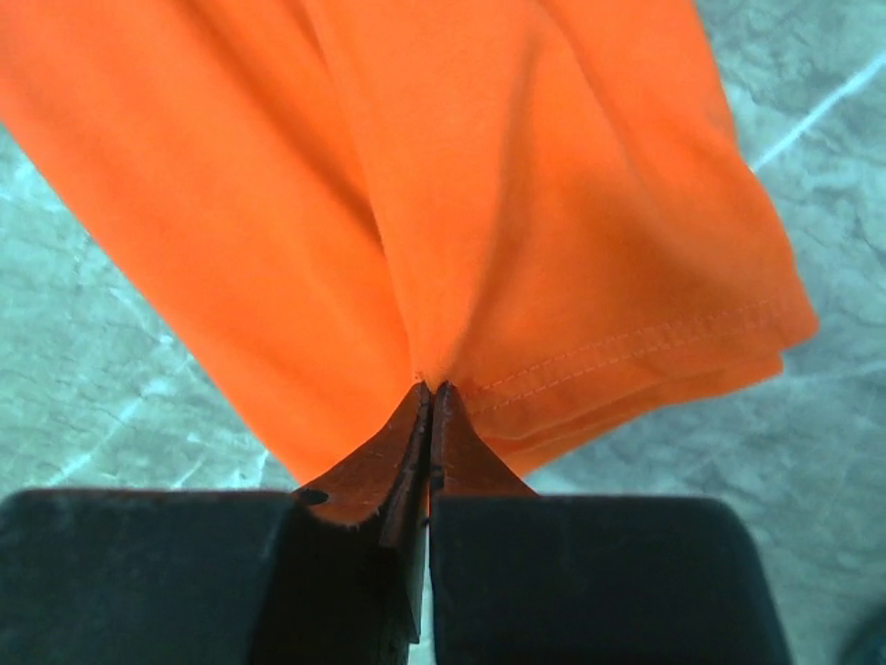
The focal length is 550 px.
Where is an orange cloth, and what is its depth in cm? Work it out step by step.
Pixel: (500, 197)
Edges: (97, 240), (787, 240)
Span in the image = 787 - 97 = 690 px
Physical span: about 20.9 cm
Distance = focal length * physical span / span in the image = 550 * 20.9 / 690 = 16.7 cm
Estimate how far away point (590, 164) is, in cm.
15.6
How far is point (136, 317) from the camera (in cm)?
17.7
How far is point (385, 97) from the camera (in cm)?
15.0
